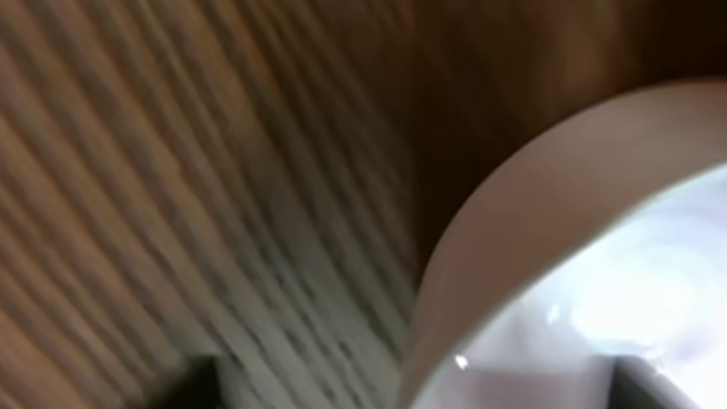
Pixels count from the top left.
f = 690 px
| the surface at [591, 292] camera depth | 125 millimetres |
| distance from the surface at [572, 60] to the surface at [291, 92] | 48 millimetres |
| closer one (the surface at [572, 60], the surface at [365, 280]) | The surface at [572, 60] |
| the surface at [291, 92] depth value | 117 millimetres |
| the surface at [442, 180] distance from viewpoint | 126 millimetres |
